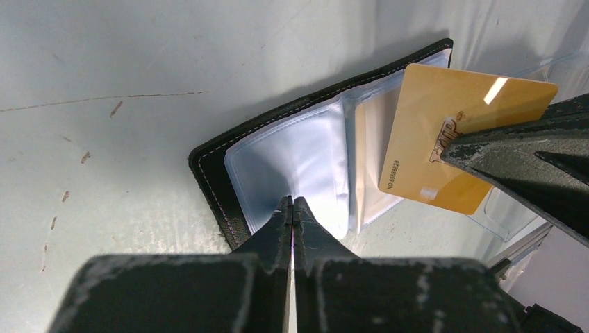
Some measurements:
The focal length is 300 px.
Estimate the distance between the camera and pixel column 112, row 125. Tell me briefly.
About 9.8 cm.
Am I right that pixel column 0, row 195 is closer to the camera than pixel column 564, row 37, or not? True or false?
True.
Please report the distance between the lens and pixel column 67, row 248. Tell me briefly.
About 10.8 cm from the camera.
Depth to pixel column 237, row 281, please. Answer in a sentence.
The camera is 3.3 cm from pixel column 237, row 281.
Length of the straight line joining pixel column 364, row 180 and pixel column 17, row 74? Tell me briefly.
Straight line: 15.4 cm.
